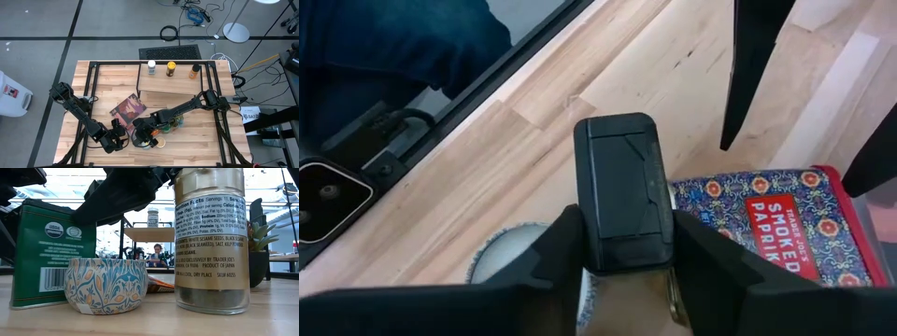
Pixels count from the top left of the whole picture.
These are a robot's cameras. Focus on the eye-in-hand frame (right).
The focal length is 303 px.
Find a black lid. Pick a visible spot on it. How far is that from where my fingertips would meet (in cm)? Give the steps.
Where the fingertips would meet: at (629, 221), depth: about 10.9 cm
Black lid: at (621, 187), depth: about 10.1 cm
Forward = object depth - fingertip depth = 10.1 - 10.9 = -0.8 cm
Right of the fingertips: about -0.3 cm
Down from the fingertips: about -1.3 cm
Total distance = sqrt(forward^2 + right^2 + down^2) = sqrt((-0.8)^2 + (-0.3)^2 + (-1.3)^2) = 1.6 cm
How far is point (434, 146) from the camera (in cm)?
20.8
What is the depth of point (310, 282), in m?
0.18
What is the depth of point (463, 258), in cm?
17.8
